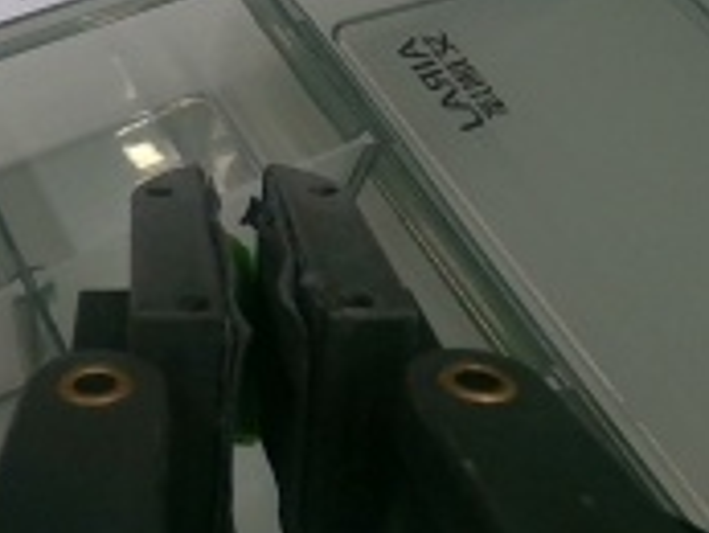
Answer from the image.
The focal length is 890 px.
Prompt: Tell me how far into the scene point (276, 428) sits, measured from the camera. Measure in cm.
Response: 8.4 cm

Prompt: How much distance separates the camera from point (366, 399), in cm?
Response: 7.7 cm

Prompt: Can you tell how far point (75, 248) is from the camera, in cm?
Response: 17.6 cm

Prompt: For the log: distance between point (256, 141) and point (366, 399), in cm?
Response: 12.8 cm

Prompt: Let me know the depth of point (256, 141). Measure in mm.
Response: 197 mm

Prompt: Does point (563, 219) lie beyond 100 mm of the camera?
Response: yes

